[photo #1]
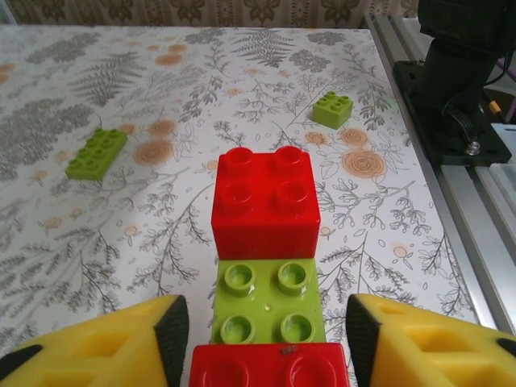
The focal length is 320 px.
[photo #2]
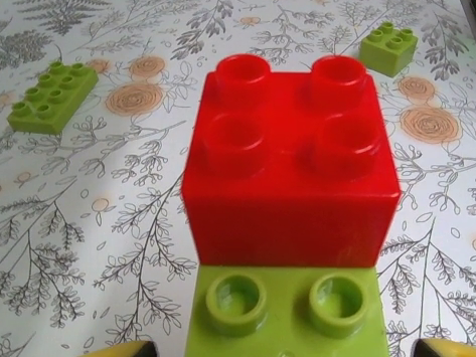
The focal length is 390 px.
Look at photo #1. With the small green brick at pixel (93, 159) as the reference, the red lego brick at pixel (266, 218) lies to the right in the picture.
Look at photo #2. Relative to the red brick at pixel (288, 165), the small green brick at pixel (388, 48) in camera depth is farther.
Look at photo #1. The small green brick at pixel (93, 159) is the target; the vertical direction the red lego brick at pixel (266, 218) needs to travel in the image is up.
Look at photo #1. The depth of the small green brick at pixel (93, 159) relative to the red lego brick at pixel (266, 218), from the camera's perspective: farther.
